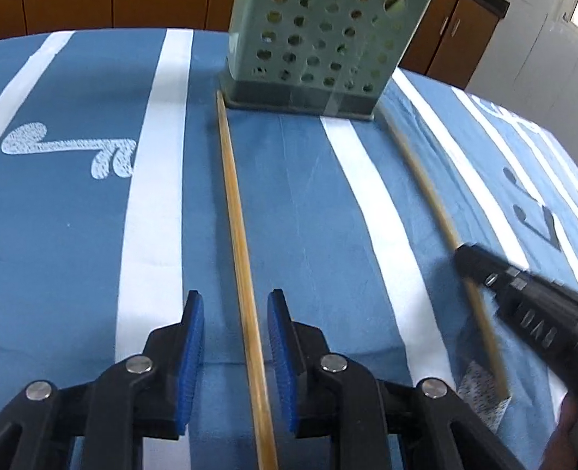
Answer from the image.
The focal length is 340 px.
The table before brown kitchen cabinets at x=46, y=245 is at a depth of 13.0cm.
In this image, the depth of the green perforated holder at x=324, y=33 is roughly 19.7cm.
Between the green perforated holder at x=324, y=33 and the point at x=274, y=432, the distance is 23.0cm.
In this image, the depth of the point at x=274, y=432 is roughly 11.7cm.
The camera depth at the point at x=202, y=175 is 18.5cm.
Of the point at x=132, y=160 and the point at x=159, y=461, the more distant from the viewpoint is the point at x=132, y=160.
Seen from the camera, the point at x=176, y=350 lies at a depth of 8.5cm.
